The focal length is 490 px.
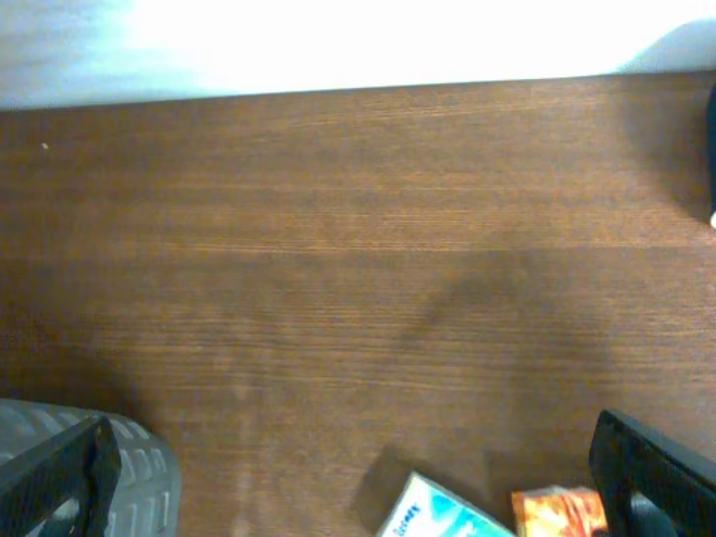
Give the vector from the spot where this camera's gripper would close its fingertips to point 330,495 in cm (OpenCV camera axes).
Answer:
(-1.8, 12.4, 23.9)

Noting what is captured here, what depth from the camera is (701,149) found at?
0.371 m

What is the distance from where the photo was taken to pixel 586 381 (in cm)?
33.5

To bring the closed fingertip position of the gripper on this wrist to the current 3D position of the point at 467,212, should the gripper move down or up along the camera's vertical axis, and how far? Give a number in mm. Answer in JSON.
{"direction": "up", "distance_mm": 78}

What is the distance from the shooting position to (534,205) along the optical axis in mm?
375

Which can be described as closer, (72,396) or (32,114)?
(72,396)

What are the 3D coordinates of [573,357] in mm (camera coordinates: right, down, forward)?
(152, 63, 341)

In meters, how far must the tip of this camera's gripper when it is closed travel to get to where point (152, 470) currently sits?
0.261

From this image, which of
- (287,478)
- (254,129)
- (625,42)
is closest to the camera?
(287,478)

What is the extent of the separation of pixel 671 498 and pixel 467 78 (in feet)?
1.290

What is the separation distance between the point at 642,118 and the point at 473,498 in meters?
0.319

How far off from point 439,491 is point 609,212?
0.784 ft

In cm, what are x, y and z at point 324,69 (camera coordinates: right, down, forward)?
(-2.8, -16.6, 40.4)

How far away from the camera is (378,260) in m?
0.377

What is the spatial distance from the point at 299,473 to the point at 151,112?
339 mm

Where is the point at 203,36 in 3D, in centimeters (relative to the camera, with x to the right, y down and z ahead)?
(-12.0, -18.1, 37.6)

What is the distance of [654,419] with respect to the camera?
0.324 metres

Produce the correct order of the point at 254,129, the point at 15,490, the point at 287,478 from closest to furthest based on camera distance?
1. the point at 15,490
2. the point at 287,478
3. the point at 254,129

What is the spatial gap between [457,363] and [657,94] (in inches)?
10.73

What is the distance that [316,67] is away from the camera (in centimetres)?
40.2

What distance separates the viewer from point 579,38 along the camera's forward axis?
1.181ft

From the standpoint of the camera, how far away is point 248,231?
0.397 meters

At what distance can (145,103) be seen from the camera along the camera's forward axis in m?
0.446

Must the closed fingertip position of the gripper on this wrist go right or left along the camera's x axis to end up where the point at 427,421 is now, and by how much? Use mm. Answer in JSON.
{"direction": "right", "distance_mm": 50}

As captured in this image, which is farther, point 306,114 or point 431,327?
point 306,114

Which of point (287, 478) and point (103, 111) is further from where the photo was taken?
point (103, 111)

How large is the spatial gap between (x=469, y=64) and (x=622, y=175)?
0.149 metres
